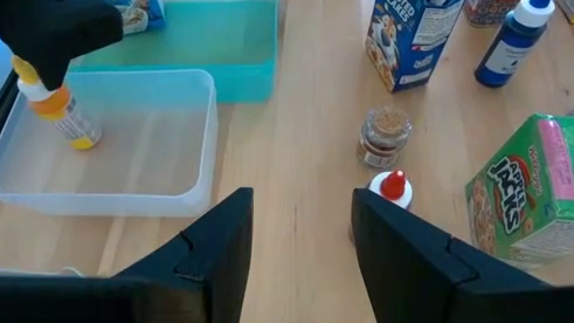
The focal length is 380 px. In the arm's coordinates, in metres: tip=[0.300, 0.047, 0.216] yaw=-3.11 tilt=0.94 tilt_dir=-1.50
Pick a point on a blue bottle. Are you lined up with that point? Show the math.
Blue bottle: at (516, 29)
Where the gripper would land if lowered vertically: (298, 321)
Offset right in the image ≈ 0.206 m
Offset up in the image ≈ 0.226 m
Image right, in the arm's axes = (cos(yaw), sin(yaw)) = (cos(-3.11), sin(-3.11)) = (-1.000, -0.032)
Image up, in the arm's axes = (-sin(yaw), cos(yaw)) = (0.032, -1.000)
Move = offset right * image right + offset up * image up = 0.206 * (-1.000, -0.032) + 0.226 * (0.032, -1.000) = (-0.199, -0.233) m
Goal = tip + move = (0.300, 0.047) + (-0.199, -0.233) = (0.101, -0.186) m
Length of the move = sqrt((-0.199)^2 + (-0.233)^2) = 0.306 m
Lined up (within 0.02 m)? 0.306 >= 0.02, so no
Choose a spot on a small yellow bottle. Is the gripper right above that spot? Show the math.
Small yellow bottle: at (67, 119)
Where the gripper would land if lowered vertically: (298, 321)
Offset right in the image ≈ -0.207 m
Offset up in the image ≈ 0.163 m
Image right, in the arm's axes = (cos(yaw), sin(yaw)) = (cos(-3.11), sin(-3.11)) = (-1.000, -0.032)
Image up, in the arm's axes = (-sin(yaw), cos(yaw)) = (0.032, -1.000)
Move = offset right * image right + offset up * image up = -0.207 * (-1.000, -0.032) + 0.163 * (0.032, -1.000) = (0.212, -0.156) m
Goal = tip + move = (0.300, 0.047) + (0.212, -0.156) = (0.512, -0.109) m
Length of the move = sqrt(0.212^2 + (-0.156)^2) = 0.263 m
Lined up (within 0.02 m)? 0.263 >= 0.02, so no
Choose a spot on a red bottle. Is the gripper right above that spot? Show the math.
Red bottle: at (392, 187)
Where the gripper would land if lowered vertically: (298, 321)
Offset right in the image ≈ 0.062 m
Offset up in the image ≈ 0.063 m
Image right, in the arm's axes = (cos(yaw), sin(yaw)) = (cos(-3.11), sin(-3.11)) = (-1.000, -0.032)
Image up, in the arm's axes = (-sin(yaw), cos(yaw)) = (0.032, -1.000)
Move = offset right * image right + offset up * image up = 0.062 * (-1.000, -0.032) + 0.063 * (0.032, -1.000) = (-0.060, -0.065) m
Goal = tip + move = (0.300, 0.047) + (-0.060, -0.065) = (0.240, -0.018) m
Length of the move = sqrt((-0.060)^2 + (-0.065)^2) = 0.088 m
Lined up (within 0.02 m)? 0.088 >= 0.02, so no
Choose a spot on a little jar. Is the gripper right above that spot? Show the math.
Little jar: at (386, 135)
Where the gripper would land if lowered vertically: (298, 321)
Offset right in the image ≈ 0.079 m
Offset up in the image ≈ 0.134 m
Image right, in the arm's axes = (cos(yaw), sin(yaw)) = (cos(-3.11), sin(-3.11)) = (-1.000, -0.032)
Image up, in the arm's axes = (-sin(yaw), cos(yaw)) = (0.032, -1.000)
Move = offset right * image right + offset up * image up = 0.079 * (-1.000, -0.032) + 0.134 * (0.032, -1.000) = (-0.075, -0.137) m
Goal = tip + move = (0.300, 0.047) + (-0.075, -0.137) = (0.225, -0.090) m
Length of the move = sqrt((-0.075)^2 + (-0.137)^2) = 0.156 m
Lined up (within 0.02 m)? 0.156 >= 0.02, so no
